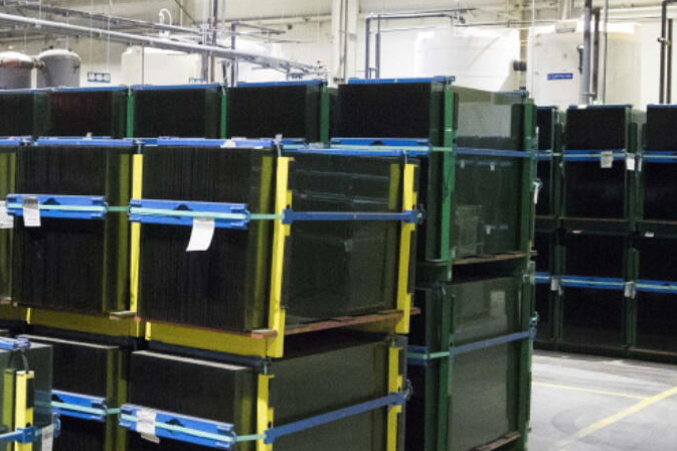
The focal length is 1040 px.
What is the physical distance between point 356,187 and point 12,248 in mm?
1960

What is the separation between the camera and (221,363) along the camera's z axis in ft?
16.5

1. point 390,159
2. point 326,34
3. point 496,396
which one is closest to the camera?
point 390,159

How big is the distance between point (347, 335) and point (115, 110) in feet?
7.58

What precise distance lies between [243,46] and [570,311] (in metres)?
12.4

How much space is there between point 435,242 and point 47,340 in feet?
7.98

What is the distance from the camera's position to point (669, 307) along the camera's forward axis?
427 inches

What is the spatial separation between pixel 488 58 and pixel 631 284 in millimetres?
8086

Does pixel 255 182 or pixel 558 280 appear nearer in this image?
pixel 255 182

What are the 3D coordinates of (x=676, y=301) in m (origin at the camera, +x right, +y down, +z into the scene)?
(3.41, 0.76, 10.82)

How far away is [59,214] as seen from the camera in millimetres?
5536

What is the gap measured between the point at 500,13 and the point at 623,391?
46.1 feet

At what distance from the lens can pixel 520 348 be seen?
7517 mm

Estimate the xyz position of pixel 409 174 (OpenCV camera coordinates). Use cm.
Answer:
(41, -29, 599)

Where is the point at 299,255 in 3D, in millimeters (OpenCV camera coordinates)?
(-195, 145, 5156)

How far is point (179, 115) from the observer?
22.2ft

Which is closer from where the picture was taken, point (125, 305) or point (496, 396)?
point (125, 305)

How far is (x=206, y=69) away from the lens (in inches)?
811

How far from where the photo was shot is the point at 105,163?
17.7ft

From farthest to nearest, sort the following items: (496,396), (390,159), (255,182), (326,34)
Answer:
(326,34) → (496,396) → (390,159) → (255,182)

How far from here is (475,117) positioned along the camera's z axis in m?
6.84

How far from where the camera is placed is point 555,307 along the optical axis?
37.0ft

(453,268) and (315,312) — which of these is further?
(453,268)
